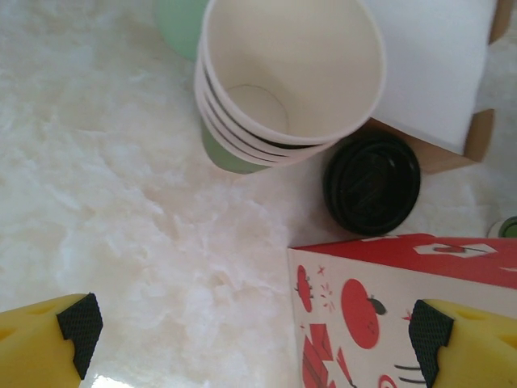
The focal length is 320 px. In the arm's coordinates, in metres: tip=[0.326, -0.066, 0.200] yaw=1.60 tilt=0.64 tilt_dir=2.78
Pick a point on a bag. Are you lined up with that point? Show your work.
Bag: pixel (364, 315)
Going straight down, the gripper lands at: (194, 264)
Error right in the picture ≈ 0.084 m
Error up in the picture ≈ -0.020 m
Picture right, in the arm's axes = (cos(yaw), sin(yaw)) = (cos(1.60), sin(1.60)) = (-0.029, 1.000)
Picture up, in the arm's axes = (-sin(yaw), cos(yaw)) = (-1.000, -0.029)
Move = error right × picture right + error up × picture up = 0.084 × (-0.029, 1.000) + (-0.020) × (-1.000, -0.029) = (0.018, 0.085) m
Target = tip + move = (0.326, -0.066) + (0.018, 0.085) = (0.344, 0.019) m
Distance to move = √(0.018² + 0.085²) = 0.087 m
Lined up (within 0.02 m)? 0.087 ≥ 0.02, so no
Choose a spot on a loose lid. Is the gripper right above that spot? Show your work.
Loose lid: pixel (372, 182)
Going straight down, the gripper lands at: (194, 264)
Error right in the picture ≈ 0.158 m
Error up in the picture ≈ 0.074 m
Picture right, in the arm's axes = (cos(yaw), sin(yaw)) = (cos(1.60), sin(1.60)) = (-0.029, 1.000)
Picture up, in the arm's axes = (-sin(yaw), cos(yaw)) = (-1.000, -0.029)
Move = error right × picture right + error up × picture up = 0.158 × (-0.029, 1.000) + 0.074 × (-1.000, -0.029) = (-0.079, 0.156) m
Target = tip + move = (0.326, -0.066) + (-0.079, 0.156) = (0.247, 0.090) m
Distance to move = √((-0.079)² + 0.156²) = 0.175 m
Lined up (within 0.02 m)? 0.175 ≥ 0.02, so no
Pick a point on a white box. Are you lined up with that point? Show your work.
White box: pixel (436, 56)
Going straight down, the gripper lands at: (194, 264)
Error right in the picture ≈ 0.224 m
Error up in the picture ≈ 0.200 m
Picture right, in the arm's axes = (cos(yaw), sin(yaw)) = (cos(1.60), sin(1.60)) = (-0.029, 1.000)
Picture up, in the arm's axes = (-sin(yaw), cos(yaw)) = (-1.000, -0.029)
Move = error right × picture right + error up × picture up = 0.224 × (-0.029, 1.000) + 0.200 × (-1.000, -0.029) = (-0.206, 0.218) m
Target = tip + move = (0.326, -0.066) + (-0.206, 0.218) = (0.120, 0.152) m
Distance to move = √((-0.206)² + 0.218²) = 0.300 m
Lined up (within 0.02 m)? 0.300 ≥ 0.02, so no
